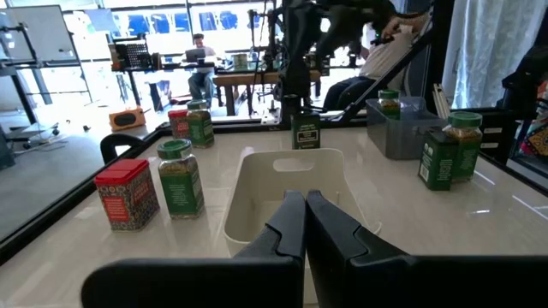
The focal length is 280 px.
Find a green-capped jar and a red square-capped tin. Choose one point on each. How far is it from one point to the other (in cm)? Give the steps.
Green-capped jar: at (177, 168), depth ≈ 37.3 cm
Red square-capped tin: at (124, 184), depth ≈ 36.3 cm
Offset across the image ≈ 7.0 cm
Depth offset = 37.3 - 36.3 = 1.0 cm
Distance = √(offset across the image² + depth offset²) = √(7.0² + 1.0²) = 7.1 cm
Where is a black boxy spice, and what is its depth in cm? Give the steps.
Position in the image: (440, 148)
Edge pixels: (432, 189), (443, 133)
Size in the image = √((443 - 432)² + (189 - 133)²) = 57 px
True size ≈ 9.3 cm
Distance = focal length · true size / size in the image = 280 · 9.3 / 57 = 45.7 cm
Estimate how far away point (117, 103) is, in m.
3.498
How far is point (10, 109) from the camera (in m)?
3.431
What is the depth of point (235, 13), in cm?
321.4
